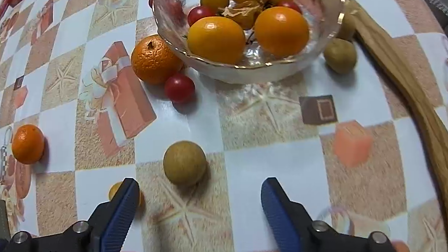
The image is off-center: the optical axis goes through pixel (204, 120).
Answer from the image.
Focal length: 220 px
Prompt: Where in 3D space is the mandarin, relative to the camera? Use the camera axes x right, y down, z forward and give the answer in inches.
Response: (-1.1, -1.6, 5.5)

